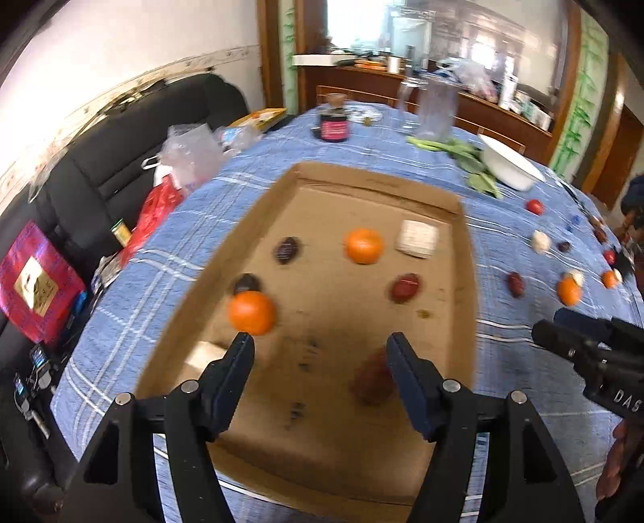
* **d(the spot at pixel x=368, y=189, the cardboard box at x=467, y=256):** 14 centimeters
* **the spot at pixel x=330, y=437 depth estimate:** 14 centimeters
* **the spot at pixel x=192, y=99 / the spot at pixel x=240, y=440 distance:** 123 centimeters
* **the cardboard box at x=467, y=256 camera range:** 20 centimeters
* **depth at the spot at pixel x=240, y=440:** 13 centimeters
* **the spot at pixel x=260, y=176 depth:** 31 centimeters
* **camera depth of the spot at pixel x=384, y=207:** 28 centimeters
